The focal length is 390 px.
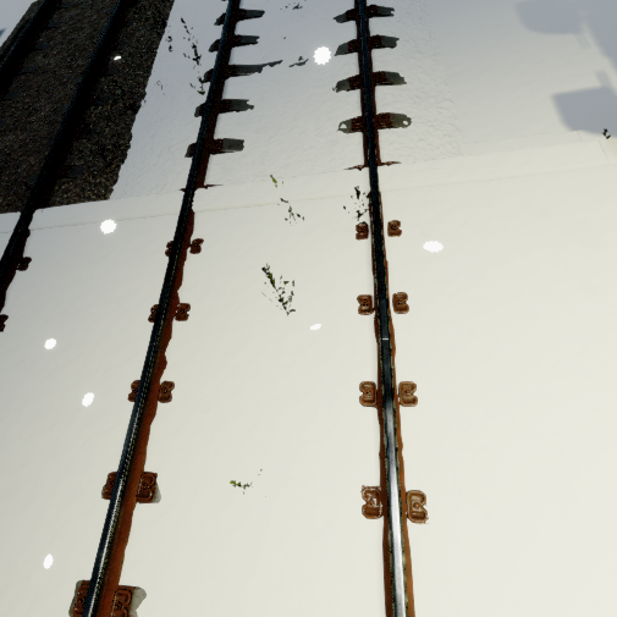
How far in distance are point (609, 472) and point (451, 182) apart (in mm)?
2705

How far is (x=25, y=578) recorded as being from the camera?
9.76ft

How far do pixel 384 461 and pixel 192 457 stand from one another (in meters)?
1.52

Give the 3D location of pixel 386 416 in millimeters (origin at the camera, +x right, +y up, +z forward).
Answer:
(560, -782, 2922)

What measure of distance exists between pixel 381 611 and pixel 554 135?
15.3 feet

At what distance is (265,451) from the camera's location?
310 centimetres

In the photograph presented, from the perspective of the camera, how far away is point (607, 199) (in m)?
3.61

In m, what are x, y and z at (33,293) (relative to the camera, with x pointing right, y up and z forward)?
(-3.17, 0.17, 4.30)

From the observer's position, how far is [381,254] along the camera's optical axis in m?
3.55

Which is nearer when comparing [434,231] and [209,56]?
[434,231]

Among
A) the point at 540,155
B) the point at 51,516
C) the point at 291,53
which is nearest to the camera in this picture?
the point at 51,516

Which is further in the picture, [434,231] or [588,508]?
[434,231]

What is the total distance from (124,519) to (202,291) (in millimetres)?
2069

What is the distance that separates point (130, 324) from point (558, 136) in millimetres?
4894

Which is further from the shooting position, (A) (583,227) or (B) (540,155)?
(B) (540,155)

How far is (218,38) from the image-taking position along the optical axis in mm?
6216

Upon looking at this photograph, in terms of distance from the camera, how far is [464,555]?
2.63 meters

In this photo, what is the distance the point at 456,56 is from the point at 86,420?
619 cm

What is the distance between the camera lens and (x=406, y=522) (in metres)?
2.75

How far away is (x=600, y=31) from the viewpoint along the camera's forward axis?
196 inches

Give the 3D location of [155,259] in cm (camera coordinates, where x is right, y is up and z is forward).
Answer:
(-170, 54, 421)

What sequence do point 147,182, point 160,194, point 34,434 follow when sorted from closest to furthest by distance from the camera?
point 34,434 → point 160,194 → point 147,182

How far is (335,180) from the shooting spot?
13.9 feet
